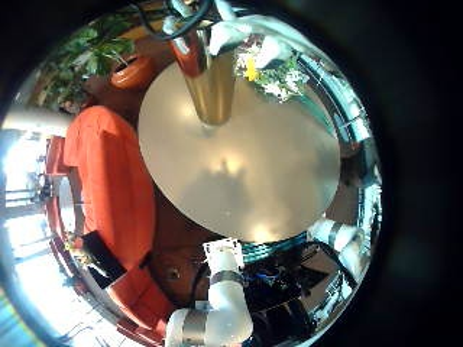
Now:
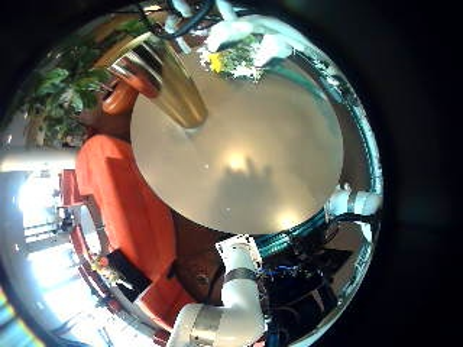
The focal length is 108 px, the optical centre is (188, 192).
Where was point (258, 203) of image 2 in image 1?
[254, 212]
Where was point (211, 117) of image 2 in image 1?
[233, 120]
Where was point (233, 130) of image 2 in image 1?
[248, 139]
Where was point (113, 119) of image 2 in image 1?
[118, 93]
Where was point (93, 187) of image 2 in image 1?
[79, 159]
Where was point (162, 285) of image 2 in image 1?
[134, 275]
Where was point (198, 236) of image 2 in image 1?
[179, 232]
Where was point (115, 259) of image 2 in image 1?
[90, 241]
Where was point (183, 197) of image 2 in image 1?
[183, 191]
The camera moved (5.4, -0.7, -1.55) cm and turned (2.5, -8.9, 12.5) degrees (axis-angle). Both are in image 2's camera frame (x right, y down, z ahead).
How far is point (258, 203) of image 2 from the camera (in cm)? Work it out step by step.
In image 1: (254, 212)
Lens distortion: too large to triangulate
Depth ≈ 26.2 cm
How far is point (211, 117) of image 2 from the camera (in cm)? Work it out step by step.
In image 1: (233, 120)
Lens distortion: too large to triangulate
Depth ≈ 28.9 cm
